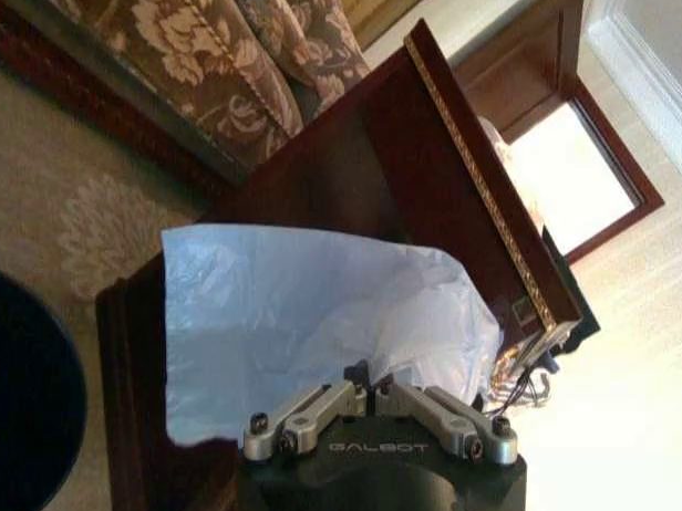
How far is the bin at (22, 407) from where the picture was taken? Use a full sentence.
From the viewpoint of this photo, the bin at (22, 407) is 0.449 m away.
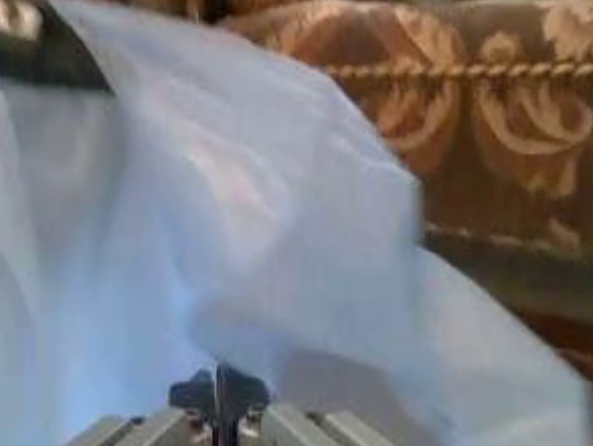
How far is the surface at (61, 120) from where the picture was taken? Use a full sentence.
From the viewpoint of this photo, the surface at (61, 120) is 0.230 m away.
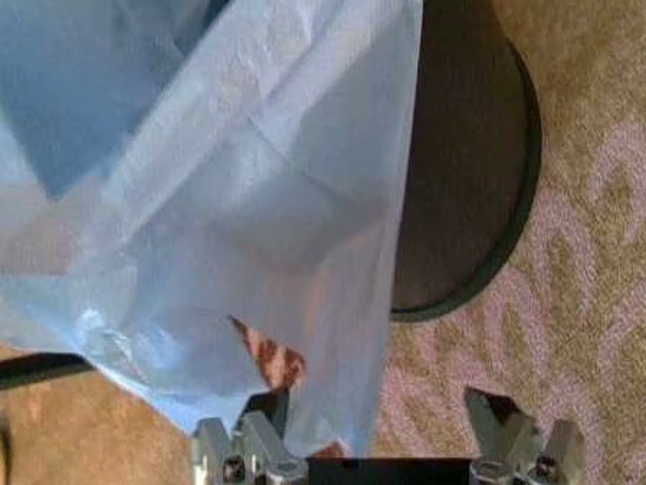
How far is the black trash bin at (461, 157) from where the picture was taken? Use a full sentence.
From the viewpoint of this photo, the black trash bin at (461, 157) is 0.284 m away.
